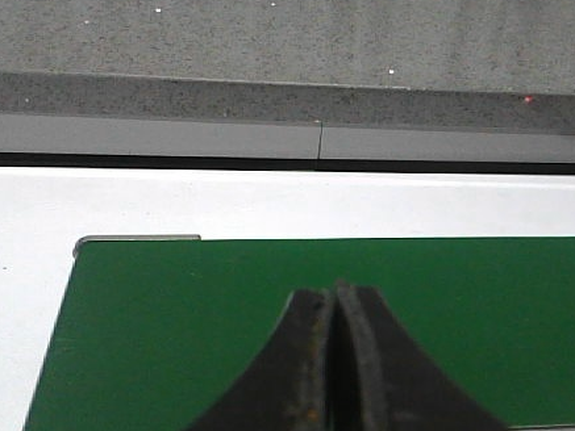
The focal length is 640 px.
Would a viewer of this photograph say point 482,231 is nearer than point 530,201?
Yes

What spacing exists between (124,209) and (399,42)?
317mm

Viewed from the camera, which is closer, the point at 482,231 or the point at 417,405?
the point at 417,405

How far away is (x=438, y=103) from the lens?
580 millimetres

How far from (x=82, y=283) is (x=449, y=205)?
13.35 inches

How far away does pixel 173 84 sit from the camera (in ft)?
1.843

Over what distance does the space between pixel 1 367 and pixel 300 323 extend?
38.8cm

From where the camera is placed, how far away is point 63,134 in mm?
599

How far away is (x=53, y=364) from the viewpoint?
0.354 metres

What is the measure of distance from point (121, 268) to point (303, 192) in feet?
0.750

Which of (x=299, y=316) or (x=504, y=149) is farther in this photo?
(x=504, y=149)

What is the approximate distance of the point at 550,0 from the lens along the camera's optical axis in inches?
30.73

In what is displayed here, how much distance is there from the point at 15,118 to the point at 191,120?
5.98 inches

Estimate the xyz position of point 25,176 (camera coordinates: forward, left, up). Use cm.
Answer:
(59.7, 23.4, 3.5)

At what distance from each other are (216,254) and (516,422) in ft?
0.673

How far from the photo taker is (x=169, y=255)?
42.4 centimetres

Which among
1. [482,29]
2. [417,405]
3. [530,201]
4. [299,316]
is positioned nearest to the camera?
[417,405]

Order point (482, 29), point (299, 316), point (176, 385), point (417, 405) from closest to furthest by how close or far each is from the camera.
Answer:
point (417, 405)
point (299, 316)
point (176, 385)
point (482, 29)

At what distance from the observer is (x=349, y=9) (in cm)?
71.3

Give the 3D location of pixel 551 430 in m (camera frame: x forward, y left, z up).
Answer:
(0.335, -0.137, -0.111)

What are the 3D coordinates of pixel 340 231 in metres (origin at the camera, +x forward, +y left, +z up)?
(0.558, -0.046, -0.014)

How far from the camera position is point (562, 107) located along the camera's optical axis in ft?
1.920

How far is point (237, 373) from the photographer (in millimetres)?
349
